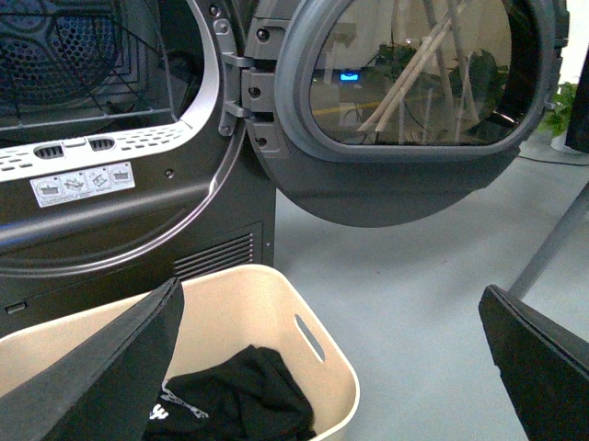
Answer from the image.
Question: Camera-to-spot at (195,247) range? Reply in plain English.
Answer: From where the picture was taken, the spot at (195,247) is about 0.593 m away.

Question: how far is the spot at (155,368) from the spot at (139,170) in real life
Reply in plain English.
Answer: The distance separating the spot at (139,170) and the spot at (155,368) is roughly 0.472 m.

Question: Tell me the distance from the viewpoint to the spot at (373,285). Reply in plain English.
Answer: In camera coordinates, the spot at (373,285) has a depth of 0.810 m.

Question: From the camera's viewpoint, is the spot at (539,349) closer in than the spot at (265,214)?
Answer: Yes

